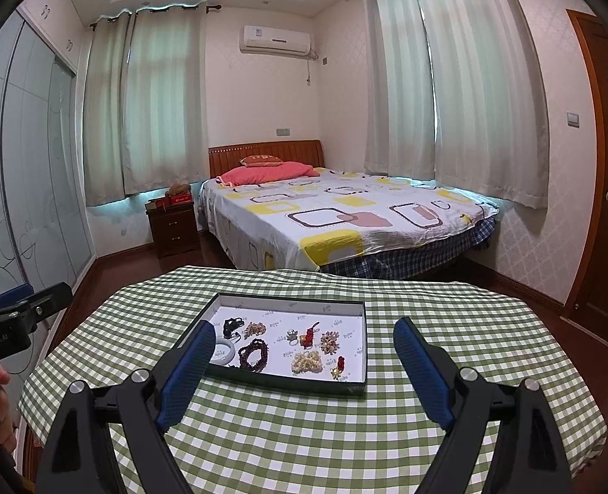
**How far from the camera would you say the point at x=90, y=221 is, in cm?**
191.0 centimetres

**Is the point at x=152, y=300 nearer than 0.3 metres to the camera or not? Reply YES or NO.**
NO

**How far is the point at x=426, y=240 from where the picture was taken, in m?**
0.984 metres

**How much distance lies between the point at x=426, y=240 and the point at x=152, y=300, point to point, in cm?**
102.1 centimetres

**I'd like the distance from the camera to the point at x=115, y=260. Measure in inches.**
83.4 inches

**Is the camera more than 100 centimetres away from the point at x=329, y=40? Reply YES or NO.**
YES

